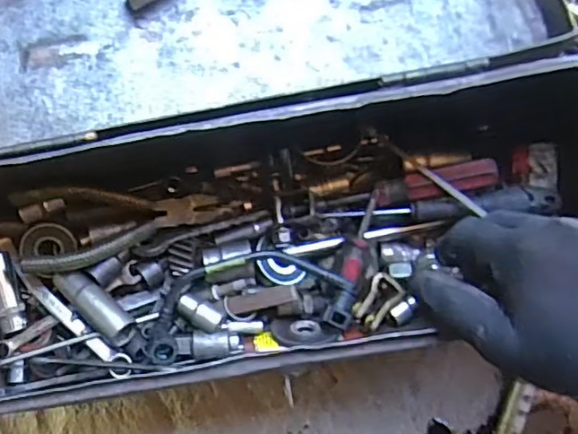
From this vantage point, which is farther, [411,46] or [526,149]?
[526,149]

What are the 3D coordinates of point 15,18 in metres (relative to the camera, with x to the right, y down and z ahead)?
(-0.200, -0.146, 0.411)

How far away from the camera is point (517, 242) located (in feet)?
1.15

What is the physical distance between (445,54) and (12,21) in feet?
1.00

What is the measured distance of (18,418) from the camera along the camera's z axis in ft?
1.54

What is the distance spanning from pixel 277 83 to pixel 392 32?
8.8 centimetres

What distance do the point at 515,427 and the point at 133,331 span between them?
31.6cm

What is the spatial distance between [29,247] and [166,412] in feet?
0.59

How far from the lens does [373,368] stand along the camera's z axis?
0.51 meters

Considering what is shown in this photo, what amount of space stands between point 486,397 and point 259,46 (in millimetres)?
340

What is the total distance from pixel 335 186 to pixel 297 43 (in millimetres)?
121

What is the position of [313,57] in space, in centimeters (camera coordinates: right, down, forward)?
(1.4, -10.9, 41.7)

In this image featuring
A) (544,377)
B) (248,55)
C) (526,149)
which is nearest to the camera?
(544,377)

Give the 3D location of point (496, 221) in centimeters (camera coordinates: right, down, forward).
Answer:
(12.2, 0.4, 37.9)

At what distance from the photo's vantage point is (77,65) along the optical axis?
0.40 meters

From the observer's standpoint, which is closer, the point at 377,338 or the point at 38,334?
the point at 377,338

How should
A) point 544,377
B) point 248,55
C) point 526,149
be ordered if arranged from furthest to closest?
1. point 526,149
2. point 248,55
3. point 544,377

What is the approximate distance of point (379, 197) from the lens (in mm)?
471

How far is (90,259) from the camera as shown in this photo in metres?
0.43

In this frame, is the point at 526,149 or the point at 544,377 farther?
the point at 526,149

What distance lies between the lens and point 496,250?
352mm

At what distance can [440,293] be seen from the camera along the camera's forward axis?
0.35 meters

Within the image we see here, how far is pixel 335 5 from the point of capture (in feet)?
1.42
